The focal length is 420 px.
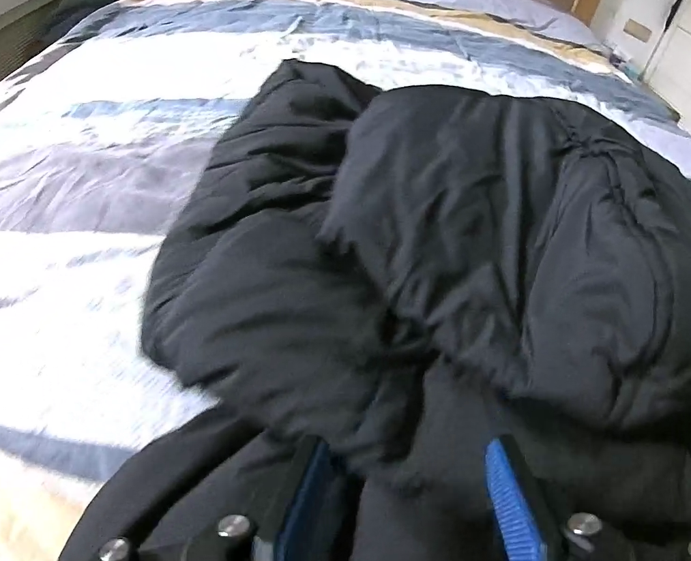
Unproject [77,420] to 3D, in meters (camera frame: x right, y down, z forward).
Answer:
(-0.164, 0.075, 0.204)

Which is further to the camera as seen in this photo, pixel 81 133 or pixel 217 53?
pixel 217 53

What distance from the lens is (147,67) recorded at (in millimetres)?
552

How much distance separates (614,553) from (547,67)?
3.571 ft

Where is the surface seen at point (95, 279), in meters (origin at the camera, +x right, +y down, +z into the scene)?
(-0.187, -0.007, 0.274)

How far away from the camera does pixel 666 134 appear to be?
2.490 ft

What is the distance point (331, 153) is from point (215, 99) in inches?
12.34

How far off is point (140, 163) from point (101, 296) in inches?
6.69

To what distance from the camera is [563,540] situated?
0.194ft

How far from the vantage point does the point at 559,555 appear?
0.183 feet

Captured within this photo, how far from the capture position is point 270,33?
68.7cm

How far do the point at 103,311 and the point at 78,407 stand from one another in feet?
0.233

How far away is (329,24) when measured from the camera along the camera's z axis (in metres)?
0.770

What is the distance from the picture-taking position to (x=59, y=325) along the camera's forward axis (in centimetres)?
24.4

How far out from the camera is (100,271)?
280mm

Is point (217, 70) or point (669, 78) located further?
point (669, 78)

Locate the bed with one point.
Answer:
[39,232]

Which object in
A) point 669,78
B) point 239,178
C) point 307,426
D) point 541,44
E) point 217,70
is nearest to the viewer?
point 307,426

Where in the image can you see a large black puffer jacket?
(483, 285)
